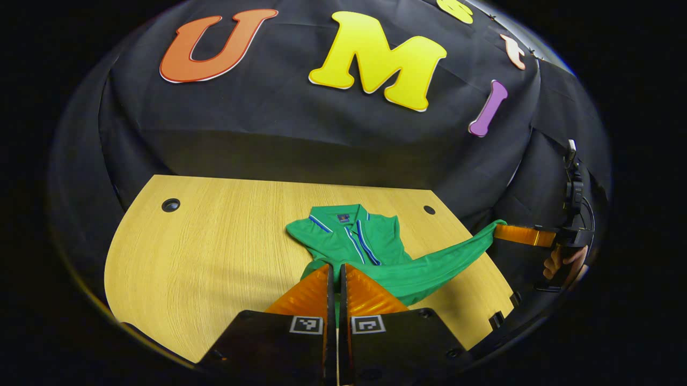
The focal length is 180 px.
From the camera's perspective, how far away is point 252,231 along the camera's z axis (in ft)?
1.13

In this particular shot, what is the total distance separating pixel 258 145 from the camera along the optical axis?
1.253ft

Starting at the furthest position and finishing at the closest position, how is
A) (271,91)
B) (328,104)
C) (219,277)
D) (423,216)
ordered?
1. (423,216)
2. (328,104)
3. (271,91)
4. (219,277)

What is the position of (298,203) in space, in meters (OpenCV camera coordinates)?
(-0.124, 0.023, 0.464)

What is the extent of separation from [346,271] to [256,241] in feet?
0.92

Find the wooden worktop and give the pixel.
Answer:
(204, 252)

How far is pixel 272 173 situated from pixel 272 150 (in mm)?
82

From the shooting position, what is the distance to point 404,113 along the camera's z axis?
0.43 meters

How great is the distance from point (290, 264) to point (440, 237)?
0.46 metres

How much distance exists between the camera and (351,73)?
316 mm

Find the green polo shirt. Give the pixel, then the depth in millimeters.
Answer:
(354, 241), 392 millimeters

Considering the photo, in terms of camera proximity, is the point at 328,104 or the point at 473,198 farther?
the point at 473,198

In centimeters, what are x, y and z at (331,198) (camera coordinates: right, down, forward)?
(-3.4, 0.7, 51.9)

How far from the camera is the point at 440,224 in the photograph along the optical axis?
1.775 feet

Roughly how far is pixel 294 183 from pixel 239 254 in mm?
307

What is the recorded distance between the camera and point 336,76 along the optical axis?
31.6 cm

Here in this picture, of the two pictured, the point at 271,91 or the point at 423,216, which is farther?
the point at 423,216

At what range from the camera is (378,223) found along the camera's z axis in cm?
47.0

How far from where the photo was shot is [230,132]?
0.33 metres
